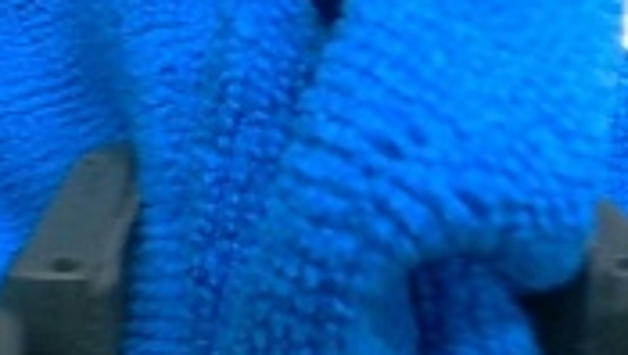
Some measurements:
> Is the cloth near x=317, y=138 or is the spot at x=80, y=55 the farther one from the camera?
the spot at x=80, y=55
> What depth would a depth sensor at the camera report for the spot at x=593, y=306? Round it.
3 inches
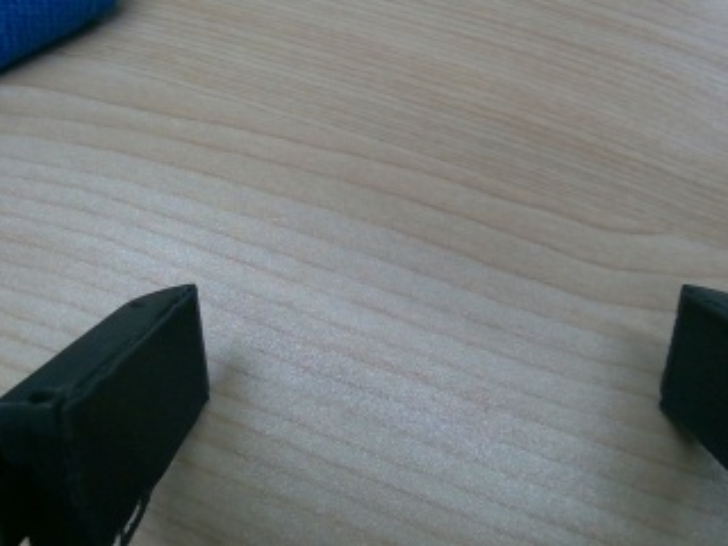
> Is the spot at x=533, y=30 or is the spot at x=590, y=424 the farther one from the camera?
the spot at x=533, y=30
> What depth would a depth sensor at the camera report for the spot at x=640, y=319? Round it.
4 inches
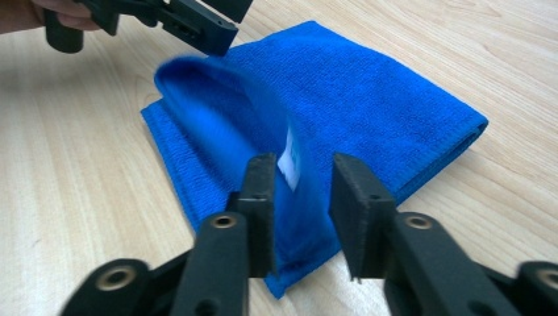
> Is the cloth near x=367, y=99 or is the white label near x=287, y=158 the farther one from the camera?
the cloth
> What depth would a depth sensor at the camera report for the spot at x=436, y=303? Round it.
2 inches
